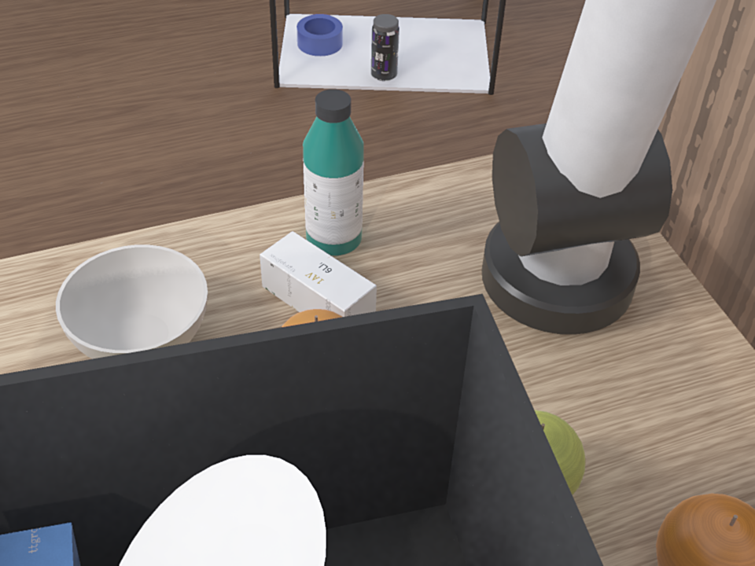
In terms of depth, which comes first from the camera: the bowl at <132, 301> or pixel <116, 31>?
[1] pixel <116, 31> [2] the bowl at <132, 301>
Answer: [2] the bowl at <132, 301>
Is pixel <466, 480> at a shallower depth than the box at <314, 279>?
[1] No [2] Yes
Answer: [2] Yes
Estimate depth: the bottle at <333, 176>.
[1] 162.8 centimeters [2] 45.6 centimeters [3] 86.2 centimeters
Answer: [3] 86.2 centimeters
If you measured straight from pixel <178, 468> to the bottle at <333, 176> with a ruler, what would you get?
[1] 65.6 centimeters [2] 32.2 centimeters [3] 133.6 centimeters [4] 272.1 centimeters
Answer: [2] 32.2 centimeters
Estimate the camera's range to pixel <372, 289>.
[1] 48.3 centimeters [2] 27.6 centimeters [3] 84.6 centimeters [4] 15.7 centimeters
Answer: [3] 84.6 centimeters
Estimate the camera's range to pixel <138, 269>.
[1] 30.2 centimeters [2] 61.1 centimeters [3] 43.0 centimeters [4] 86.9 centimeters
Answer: [4] 86.9 centimeters
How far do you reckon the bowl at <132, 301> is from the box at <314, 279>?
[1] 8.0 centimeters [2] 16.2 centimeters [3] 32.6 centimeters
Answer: [2] 16.2 centimeters
